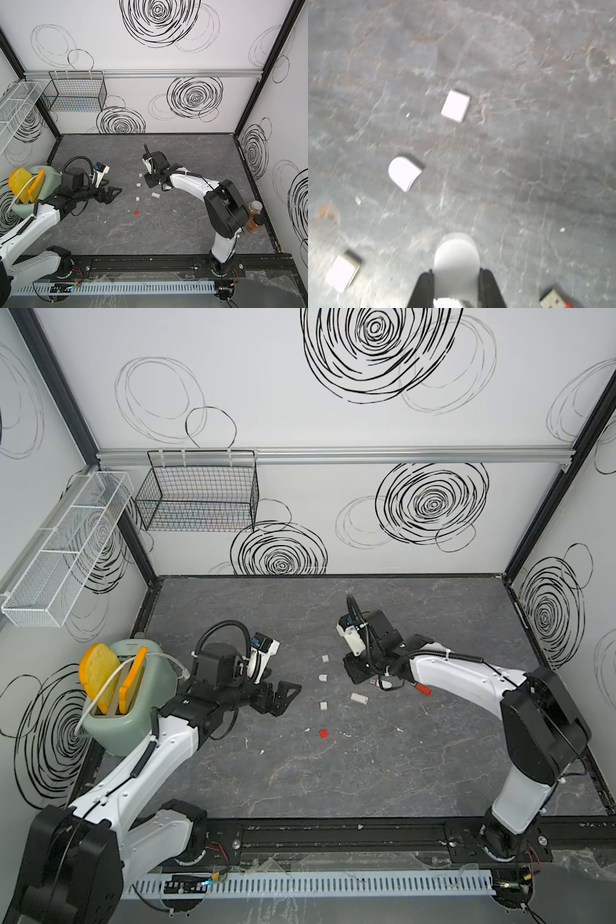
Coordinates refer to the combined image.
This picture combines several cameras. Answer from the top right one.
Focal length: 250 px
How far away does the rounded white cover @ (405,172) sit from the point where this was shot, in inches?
7.2 in.
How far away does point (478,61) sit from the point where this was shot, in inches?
7.6 in.
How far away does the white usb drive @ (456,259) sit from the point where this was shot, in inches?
3.6 in.
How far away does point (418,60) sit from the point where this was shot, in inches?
7.8 in.
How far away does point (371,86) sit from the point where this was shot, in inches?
7.8 in.
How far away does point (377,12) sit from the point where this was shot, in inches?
8.0 in.
